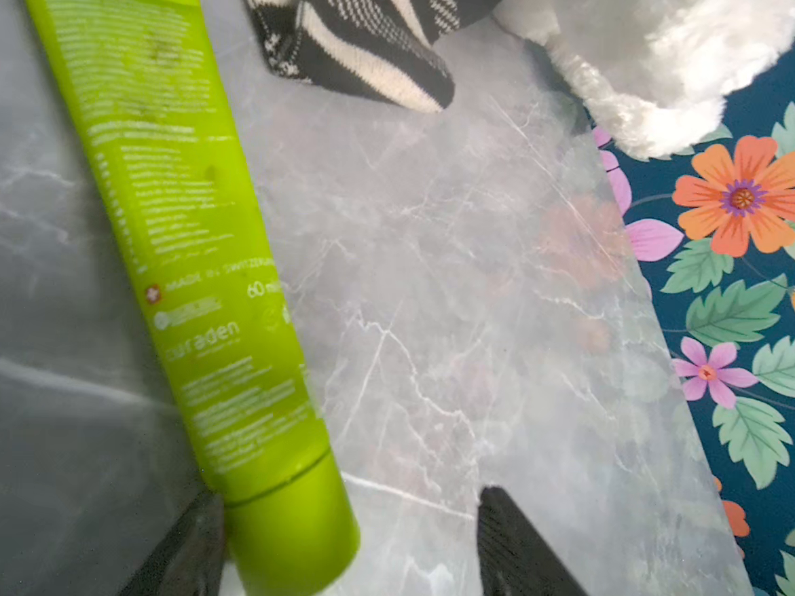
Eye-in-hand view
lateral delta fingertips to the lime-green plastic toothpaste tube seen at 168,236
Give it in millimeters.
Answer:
Left: 43 mm.
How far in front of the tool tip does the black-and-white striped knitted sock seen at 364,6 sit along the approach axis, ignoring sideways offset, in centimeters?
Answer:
Around 13.3 cm.
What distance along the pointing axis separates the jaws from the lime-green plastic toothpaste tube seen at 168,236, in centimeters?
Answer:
Around 2.9 cm.
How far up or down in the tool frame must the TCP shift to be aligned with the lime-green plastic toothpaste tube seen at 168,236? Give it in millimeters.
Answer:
Up: 46 mm.
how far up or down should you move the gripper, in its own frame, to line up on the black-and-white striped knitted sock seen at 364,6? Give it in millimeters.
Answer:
Up: 88 mm.
